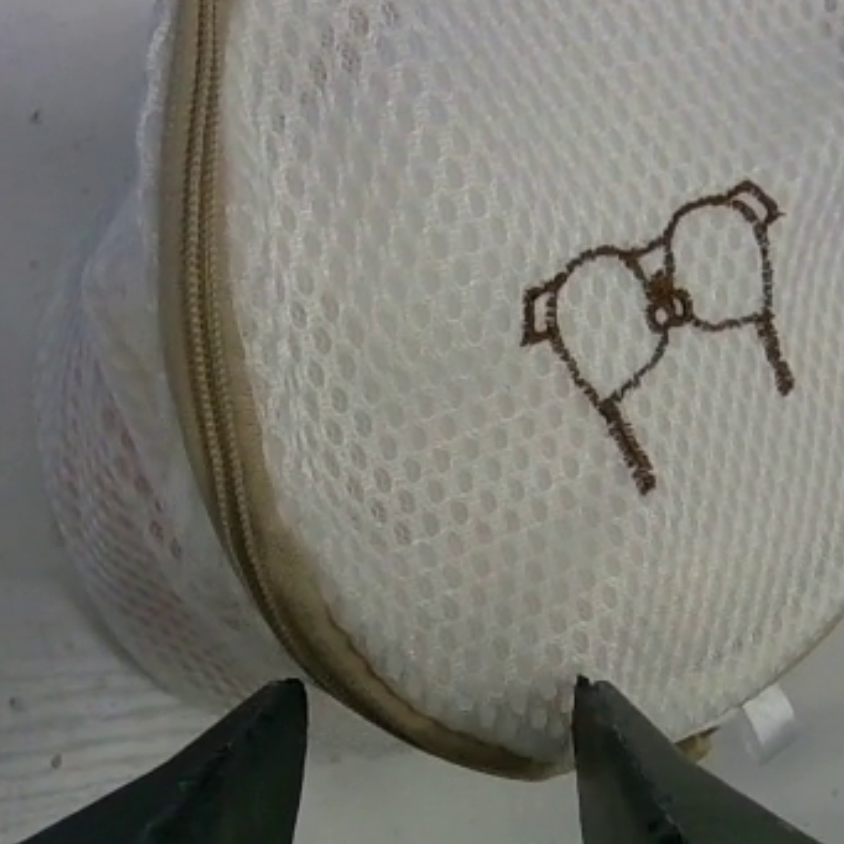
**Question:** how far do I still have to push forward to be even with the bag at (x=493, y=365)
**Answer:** 2.9 centimetres.

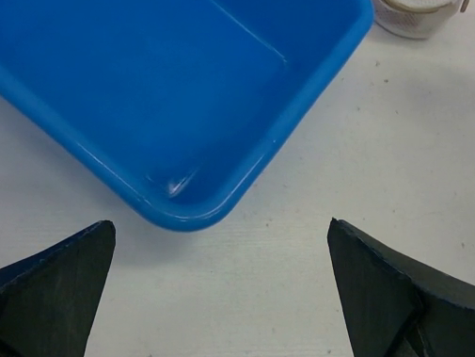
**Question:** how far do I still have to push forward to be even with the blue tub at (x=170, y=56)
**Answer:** 29.4 centimetres.

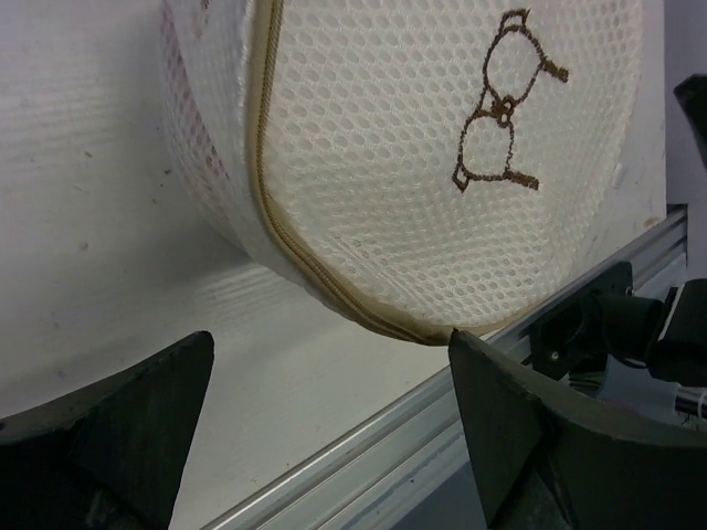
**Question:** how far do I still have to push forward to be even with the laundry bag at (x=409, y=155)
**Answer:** 2.6 centimetres.

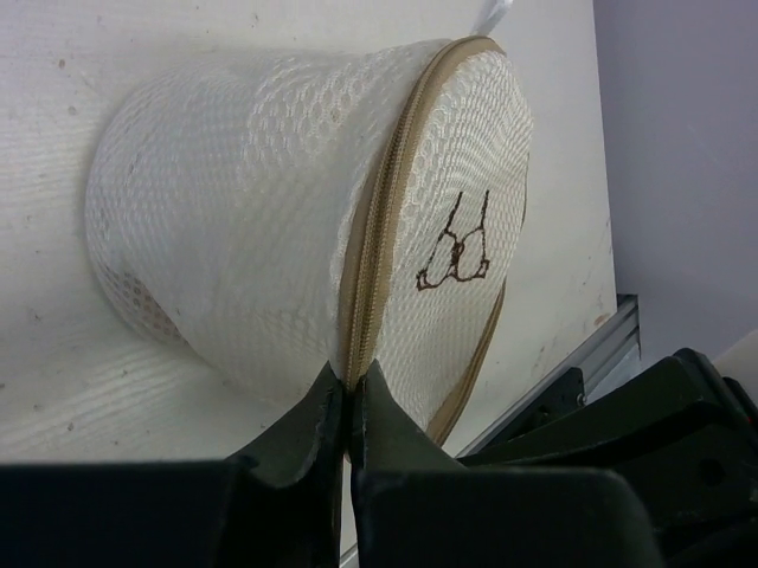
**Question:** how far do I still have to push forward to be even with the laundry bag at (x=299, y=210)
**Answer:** 2.4 centimetres.

